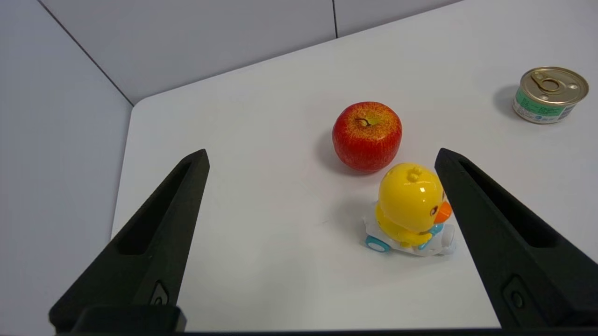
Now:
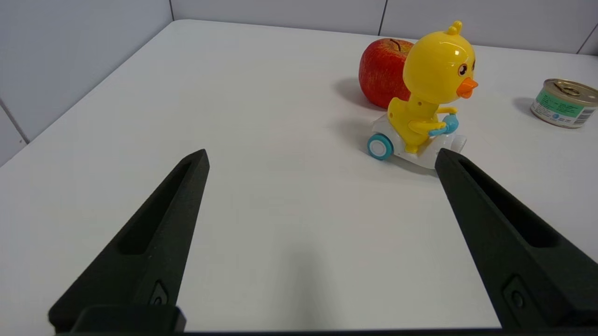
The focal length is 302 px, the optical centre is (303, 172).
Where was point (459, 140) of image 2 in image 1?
[448, 233]
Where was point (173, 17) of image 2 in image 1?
[130, 103]
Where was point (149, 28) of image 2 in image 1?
[118, 138]
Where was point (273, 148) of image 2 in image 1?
[286, 272]
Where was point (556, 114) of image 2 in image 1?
[538, 115]
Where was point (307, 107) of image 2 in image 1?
[299, 198]
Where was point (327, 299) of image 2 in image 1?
out of view
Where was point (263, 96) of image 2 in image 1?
[255, 198]
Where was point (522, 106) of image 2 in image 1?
[503, 103]
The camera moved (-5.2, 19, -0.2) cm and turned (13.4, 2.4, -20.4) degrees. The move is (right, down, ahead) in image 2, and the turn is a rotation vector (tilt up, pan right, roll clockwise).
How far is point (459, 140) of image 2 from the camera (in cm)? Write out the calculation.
Match in image 1: (448, 233)
Lens distortion: small
Without the rotation = (448, 233) rotated by (-13.4, -2.4, 20.4) degrees = (401, 359)
Parallax in y = 359 - 140 = 219 px
Pixels from centre = 359 - 172 = 187 px
Depth = (focal length · move down - pixels from centre · move ahead) / parallax = (302 · 19 - 187 · (-0.2)) / 219 = (5738 - (-37.4)) / 219 = 5775.4 / 219 = 26.4 cm
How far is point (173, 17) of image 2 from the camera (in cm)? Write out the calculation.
Match in image 1: (130, 103)
Lens distortion: small
Without the rotation = (130, 103) rotated by (-13.4, -2.4, 20.4) degrees = (144, 116)
Parallax in y = 116 - 17 = 99 px
Pixels from centre = 116 - 172 = -56 px
Depth = (focal length · move down - pixels from centre · move ahead) / parallax = (302 · 19 - (-56) · (-0.2)) / 99 = (5738 - 11.2) / 99 = 5726.8 / 99 = 57.8 cm
